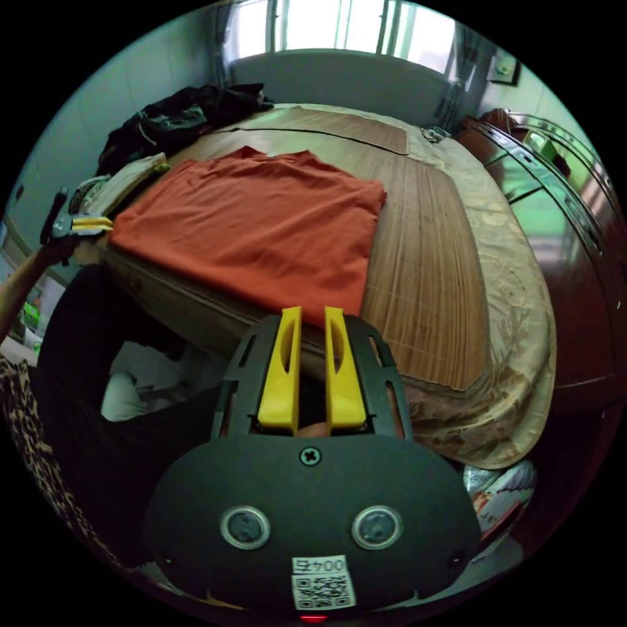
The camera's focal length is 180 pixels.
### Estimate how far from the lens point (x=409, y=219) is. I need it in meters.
0.383 m

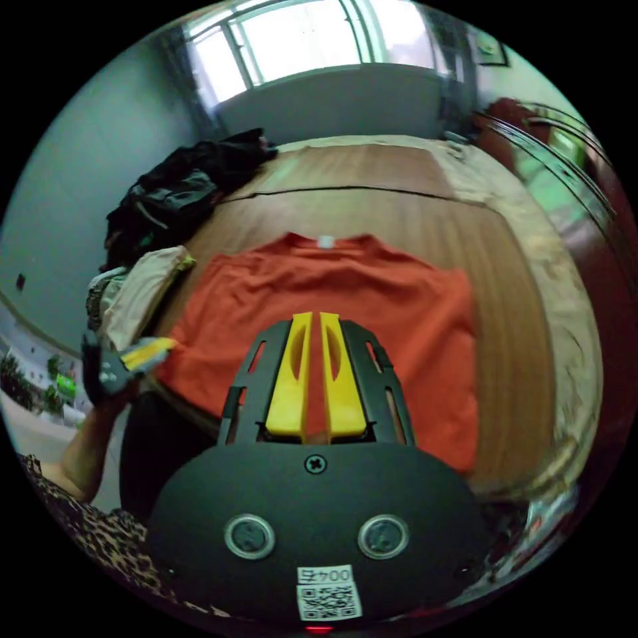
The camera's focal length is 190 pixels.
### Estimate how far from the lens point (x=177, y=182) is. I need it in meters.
0.663 m

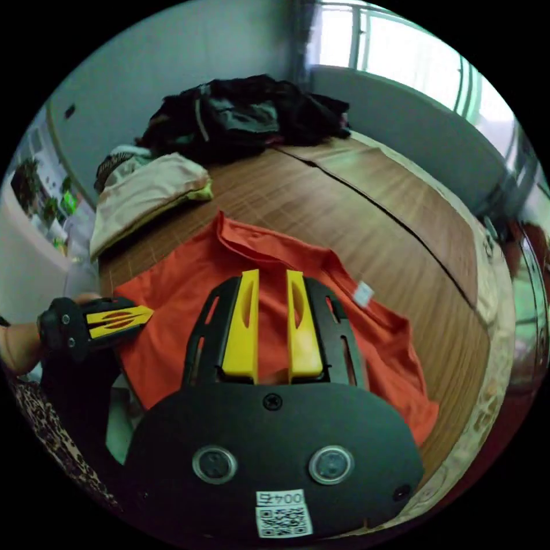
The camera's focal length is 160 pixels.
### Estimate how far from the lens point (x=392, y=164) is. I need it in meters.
0.727 m

